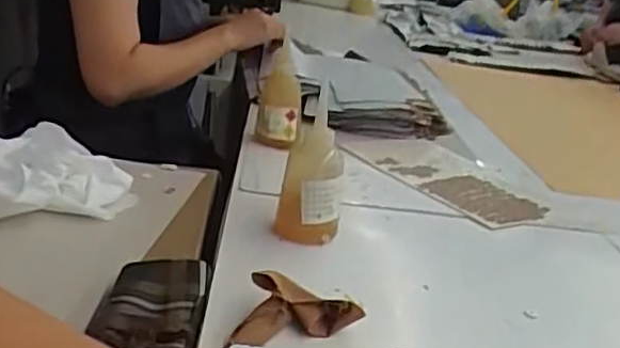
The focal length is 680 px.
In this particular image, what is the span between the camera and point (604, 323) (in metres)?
0.616

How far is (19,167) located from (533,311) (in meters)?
0.496

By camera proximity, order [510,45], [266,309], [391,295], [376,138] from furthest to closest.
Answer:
1. [510,45]
2. [376,138]
3. [391,295]
4. [266,309]

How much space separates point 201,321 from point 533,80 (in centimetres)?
130.0

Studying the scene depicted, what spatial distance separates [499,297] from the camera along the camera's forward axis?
0.634 m

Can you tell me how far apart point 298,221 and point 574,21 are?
1.920 meters

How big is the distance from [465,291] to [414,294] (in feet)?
0.182

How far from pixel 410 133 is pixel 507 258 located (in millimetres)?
380

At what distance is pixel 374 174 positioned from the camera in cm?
88.9

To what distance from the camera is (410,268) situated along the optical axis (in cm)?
64.6

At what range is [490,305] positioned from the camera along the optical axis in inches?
24.47

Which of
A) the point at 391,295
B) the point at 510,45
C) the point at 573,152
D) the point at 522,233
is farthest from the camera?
the point at 510,45

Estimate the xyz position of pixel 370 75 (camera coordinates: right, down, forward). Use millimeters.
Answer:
(113, -183, 1258)

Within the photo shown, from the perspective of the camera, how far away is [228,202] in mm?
747

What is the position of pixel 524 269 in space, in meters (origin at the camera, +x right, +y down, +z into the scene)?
(0.214, 0.095, 0.678)

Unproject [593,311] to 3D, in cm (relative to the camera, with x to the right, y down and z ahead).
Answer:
(26.3, 12.7, 63.0)

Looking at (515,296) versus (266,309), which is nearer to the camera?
(266,309)

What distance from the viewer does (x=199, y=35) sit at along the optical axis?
3.490ft

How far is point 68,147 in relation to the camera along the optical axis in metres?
0.706

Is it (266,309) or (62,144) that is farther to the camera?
(62,144)

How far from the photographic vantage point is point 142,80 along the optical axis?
42.14 inches

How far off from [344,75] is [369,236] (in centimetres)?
56.5

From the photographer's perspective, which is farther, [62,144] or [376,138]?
[376,138]
